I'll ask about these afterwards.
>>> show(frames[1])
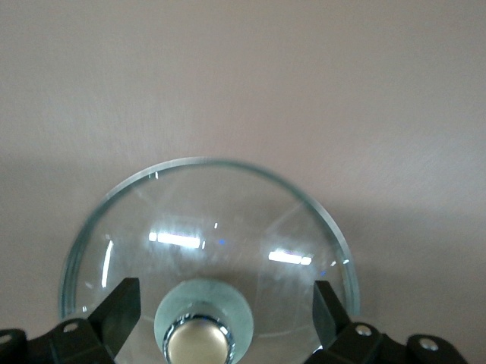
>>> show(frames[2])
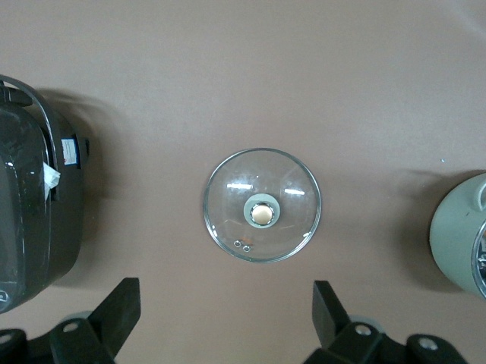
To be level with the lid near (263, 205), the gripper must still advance 37.9 centimetres.
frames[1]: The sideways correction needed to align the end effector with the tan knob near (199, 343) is 1.7 centimetres left.
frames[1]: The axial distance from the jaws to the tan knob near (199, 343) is 0.8 centimetres.
